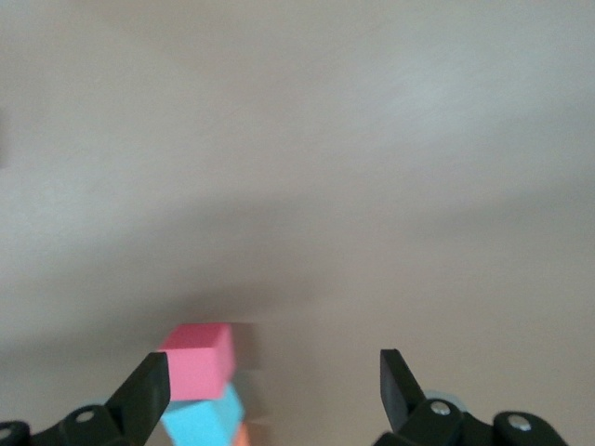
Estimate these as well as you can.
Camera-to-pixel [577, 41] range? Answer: 34.9 centimeters
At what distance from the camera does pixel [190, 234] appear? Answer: 40.0 centimeters
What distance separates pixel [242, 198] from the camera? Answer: 39.1 centimeters
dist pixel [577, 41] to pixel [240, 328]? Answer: 45.9 centimeters
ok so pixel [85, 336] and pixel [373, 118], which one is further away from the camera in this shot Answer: pixel [85, 336]
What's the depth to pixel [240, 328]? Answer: 41.8 centimeters
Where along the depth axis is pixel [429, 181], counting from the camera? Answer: 38.0 centimeters
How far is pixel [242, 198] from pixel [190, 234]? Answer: 7.2 centimeters
